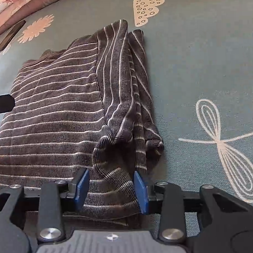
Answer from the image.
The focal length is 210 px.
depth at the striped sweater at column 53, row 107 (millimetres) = 268
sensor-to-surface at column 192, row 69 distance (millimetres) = 256
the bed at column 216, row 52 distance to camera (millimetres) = 256
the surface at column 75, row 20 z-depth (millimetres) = 475
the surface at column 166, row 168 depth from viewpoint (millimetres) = 206
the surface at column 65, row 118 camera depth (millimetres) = 253
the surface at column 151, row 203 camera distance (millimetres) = 91
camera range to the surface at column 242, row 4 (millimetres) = 285
